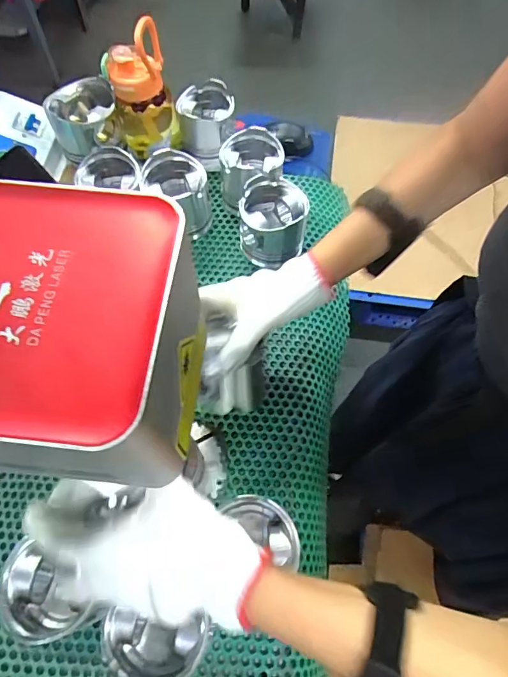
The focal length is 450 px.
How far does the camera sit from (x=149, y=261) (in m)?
0.174

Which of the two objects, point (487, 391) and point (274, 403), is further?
point (274, 403)

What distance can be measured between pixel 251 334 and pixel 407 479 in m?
0.319

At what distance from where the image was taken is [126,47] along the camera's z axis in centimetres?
64.2

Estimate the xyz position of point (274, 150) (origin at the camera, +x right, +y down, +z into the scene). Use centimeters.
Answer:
(3.0, -27.9, 66.9)

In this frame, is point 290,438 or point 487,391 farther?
point 290,438

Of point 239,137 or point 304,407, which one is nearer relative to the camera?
point 304,407

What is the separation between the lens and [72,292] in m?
0.162

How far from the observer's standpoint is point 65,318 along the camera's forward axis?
0.519 feet

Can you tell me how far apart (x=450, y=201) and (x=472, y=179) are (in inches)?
1.10

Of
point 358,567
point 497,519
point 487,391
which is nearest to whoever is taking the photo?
point 487,391

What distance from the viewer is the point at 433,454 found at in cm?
48.9

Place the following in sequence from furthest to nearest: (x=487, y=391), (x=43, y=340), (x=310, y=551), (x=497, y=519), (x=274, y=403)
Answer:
(x=274, y=403), (x=310, y=551), (x=497, y=519), (x=487, y=391), (x=43, y=340)

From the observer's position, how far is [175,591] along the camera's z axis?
30.5cm

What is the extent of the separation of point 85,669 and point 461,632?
14.61 inches

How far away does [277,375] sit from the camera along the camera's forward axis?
0.578 m

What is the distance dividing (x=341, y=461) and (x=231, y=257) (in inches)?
19.04

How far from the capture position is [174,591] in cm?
30.5

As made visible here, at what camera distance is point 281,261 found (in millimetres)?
640

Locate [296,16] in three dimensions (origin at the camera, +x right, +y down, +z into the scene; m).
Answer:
(0.207, -1.574, 2.200)

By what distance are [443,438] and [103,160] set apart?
1.904 feet

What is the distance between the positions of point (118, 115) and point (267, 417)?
52.7cm

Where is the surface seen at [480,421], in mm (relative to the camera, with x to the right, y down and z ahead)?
(205, 75, 408)
